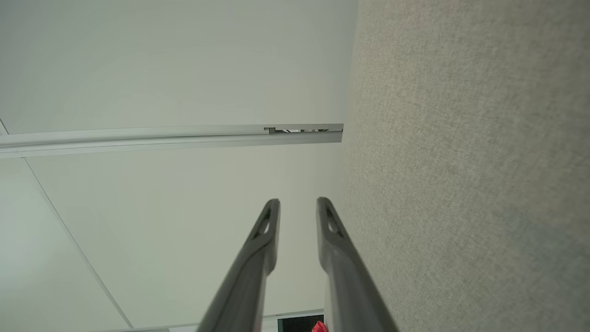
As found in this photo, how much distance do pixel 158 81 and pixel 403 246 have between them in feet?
1.934

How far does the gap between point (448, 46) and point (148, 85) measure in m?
0.584

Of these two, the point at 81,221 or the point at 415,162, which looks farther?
the point at 81,221

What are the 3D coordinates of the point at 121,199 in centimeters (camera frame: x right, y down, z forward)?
(-50.3, 4.3, 64.8)

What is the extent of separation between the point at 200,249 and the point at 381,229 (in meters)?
0.666

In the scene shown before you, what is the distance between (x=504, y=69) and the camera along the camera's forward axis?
0.391 ft

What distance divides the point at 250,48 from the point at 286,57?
0.273 feet

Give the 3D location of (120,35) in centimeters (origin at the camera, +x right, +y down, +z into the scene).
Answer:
(-36.8, -31.3, 46.1)

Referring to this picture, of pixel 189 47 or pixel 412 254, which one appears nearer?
pixel 412 254

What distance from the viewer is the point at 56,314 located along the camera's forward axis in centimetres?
80.9

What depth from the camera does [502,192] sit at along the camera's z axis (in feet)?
0.400

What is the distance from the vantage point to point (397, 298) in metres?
0.226

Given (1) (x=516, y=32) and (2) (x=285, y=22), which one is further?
(2) (x=285, y=22)

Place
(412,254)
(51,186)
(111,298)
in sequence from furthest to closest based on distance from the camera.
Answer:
1. (111,298)
2. (51,186)
3. (412,254)

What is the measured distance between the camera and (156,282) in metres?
0.812

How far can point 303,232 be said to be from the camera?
2.482 ft

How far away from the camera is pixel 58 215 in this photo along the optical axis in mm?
670

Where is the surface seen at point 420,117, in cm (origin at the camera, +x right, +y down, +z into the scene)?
(10.6, -5.7, 19.2)

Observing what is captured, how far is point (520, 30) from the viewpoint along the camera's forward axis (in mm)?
109

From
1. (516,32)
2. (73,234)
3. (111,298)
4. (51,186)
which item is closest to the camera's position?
(516,32)

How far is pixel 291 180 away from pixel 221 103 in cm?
27.9

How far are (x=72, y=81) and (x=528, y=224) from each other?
2.550 feet

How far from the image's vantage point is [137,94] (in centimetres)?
52.0
